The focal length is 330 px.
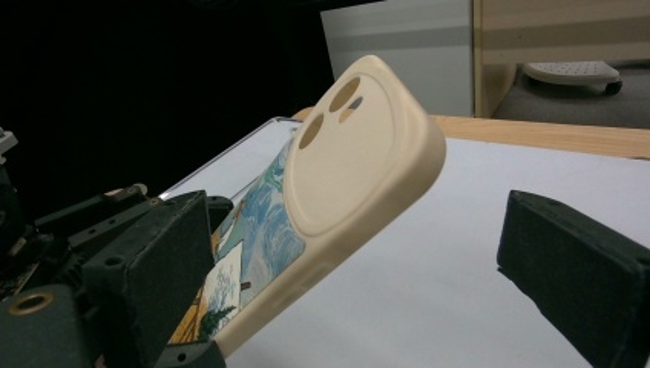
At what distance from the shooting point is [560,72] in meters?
1.572

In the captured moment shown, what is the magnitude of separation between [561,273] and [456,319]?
0.644 ft

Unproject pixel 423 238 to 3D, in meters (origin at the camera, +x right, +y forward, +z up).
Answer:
(0.096, 0.319, -0.053)

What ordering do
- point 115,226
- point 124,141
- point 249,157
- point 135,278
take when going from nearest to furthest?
point 135,278 < point 115,226 < point 249,157 < point 124,141

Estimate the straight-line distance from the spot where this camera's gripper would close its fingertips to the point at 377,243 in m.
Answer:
0.228

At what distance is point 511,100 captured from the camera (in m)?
1.706

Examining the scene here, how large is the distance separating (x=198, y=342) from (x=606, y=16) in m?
1.452

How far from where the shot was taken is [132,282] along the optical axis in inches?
2.40

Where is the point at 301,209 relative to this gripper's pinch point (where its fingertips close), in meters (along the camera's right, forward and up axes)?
(-0.017, 0.005, -0.002)

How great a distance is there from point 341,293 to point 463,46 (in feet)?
4.404

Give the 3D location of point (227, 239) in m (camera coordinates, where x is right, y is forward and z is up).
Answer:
(-0.047, 0.162, -0.027)

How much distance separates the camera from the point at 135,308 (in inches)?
2.45

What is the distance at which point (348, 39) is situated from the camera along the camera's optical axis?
162.2 centimetres

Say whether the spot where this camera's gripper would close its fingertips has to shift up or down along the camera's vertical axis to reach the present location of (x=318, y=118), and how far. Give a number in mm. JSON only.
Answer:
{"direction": "up", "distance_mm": 35}

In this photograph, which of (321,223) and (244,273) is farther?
(244,273)

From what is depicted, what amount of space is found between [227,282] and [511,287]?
0.732ft

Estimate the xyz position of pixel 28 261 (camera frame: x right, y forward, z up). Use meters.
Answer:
(-0.140, 0.156, -0.037)

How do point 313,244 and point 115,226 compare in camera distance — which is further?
point 115,226

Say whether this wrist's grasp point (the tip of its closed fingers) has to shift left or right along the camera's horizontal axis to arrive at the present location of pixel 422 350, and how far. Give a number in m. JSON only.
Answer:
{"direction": "right", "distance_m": 0.061}

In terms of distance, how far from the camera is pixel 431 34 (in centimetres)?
137.8

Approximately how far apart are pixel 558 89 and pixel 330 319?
1910 mm

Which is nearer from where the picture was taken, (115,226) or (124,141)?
(115,226)

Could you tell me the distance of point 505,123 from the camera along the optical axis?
0.473m

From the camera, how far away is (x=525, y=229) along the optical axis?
8.5 cm

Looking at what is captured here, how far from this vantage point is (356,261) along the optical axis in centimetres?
31.8

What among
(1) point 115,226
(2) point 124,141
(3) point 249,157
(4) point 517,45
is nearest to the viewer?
(1) point 115,226

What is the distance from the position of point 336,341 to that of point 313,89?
1520 millimetres
